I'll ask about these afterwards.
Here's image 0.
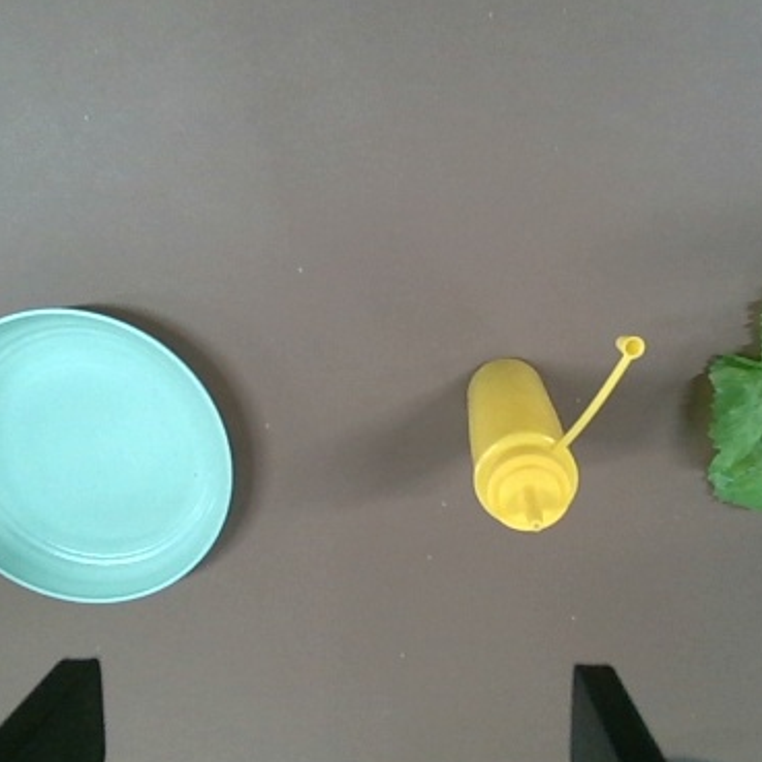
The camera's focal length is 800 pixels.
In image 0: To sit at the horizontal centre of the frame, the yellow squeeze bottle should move left.
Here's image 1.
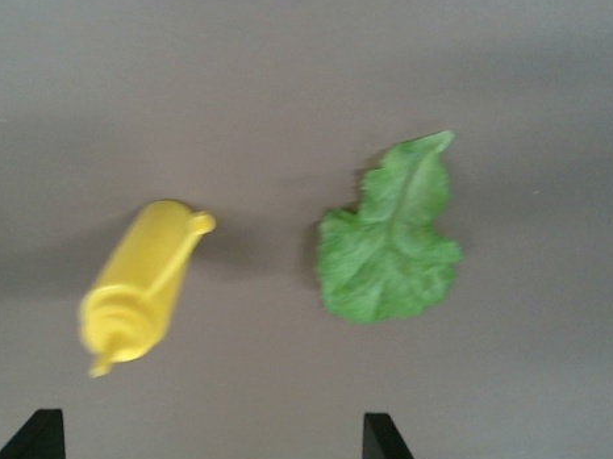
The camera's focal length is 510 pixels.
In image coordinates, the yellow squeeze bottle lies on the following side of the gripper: left.
